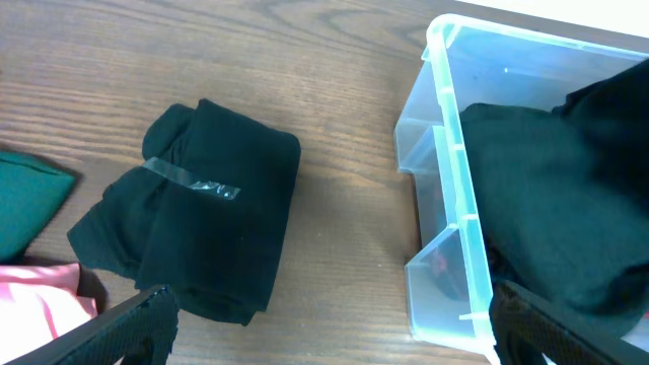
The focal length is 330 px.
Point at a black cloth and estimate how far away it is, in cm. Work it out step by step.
Pixel: (167, 234)
Edges: (123, 175), (282, 240)
Span in the image = sqrt((282 - 123)^2 + (240 - 175)^2) = 172 px
Real span ≈ 13.6 cm
Depth = focal length * real span / span in the image = 330 * 13.6 / 172 = 26.1 cm
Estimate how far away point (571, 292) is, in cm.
21.5
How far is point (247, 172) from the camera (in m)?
0.284
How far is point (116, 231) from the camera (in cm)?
23.7
